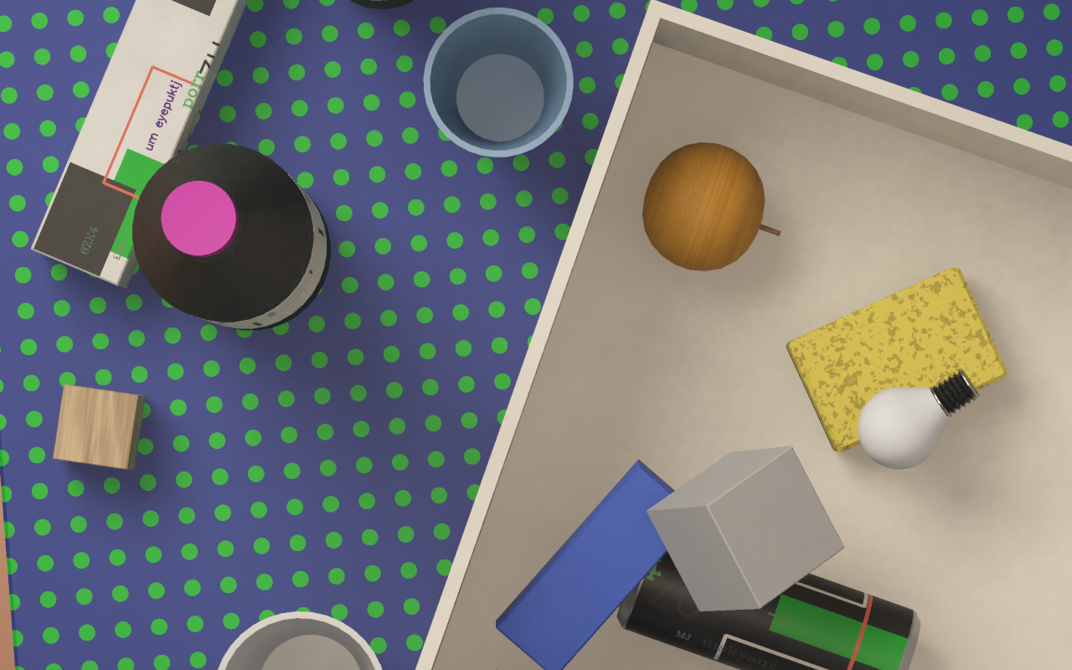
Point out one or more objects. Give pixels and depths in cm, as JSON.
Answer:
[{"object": "sponge", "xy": [894, 351], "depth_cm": 193.1}, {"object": "block", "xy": [589, 573], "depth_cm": 188.4}]

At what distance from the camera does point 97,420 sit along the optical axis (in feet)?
6.320

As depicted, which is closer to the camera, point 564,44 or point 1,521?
point 564,44

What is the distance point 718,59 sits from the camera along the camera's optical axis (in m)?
1.937

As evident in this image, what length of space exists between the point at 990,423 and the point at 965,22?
191 millimetres

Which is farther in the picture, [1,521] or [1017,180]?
[1,521]

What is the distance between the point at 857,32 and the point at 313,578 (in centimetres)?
36.5

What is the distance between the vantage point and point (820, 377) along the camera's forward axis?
193.1cm

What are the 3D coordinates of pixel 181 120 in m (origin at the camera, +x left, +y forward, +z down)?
(0.165, 1.922, -0.100)

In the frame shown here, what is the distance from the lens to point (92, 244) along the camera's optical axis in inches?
75.62

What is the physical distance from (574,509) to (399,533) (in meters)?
0.084

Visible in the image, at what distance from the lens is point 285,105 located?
196.5 cm

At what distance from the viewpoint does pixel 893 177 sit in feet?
6.433

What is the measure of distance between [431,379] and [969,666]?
0.288m

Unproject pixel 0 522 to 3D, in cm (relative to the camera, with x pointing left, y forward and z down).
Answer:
(34.2, 264.2, 11.9)

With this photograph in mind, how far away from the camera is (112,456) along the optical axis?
1926mm

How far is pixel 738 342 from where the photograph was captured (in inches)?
77.13
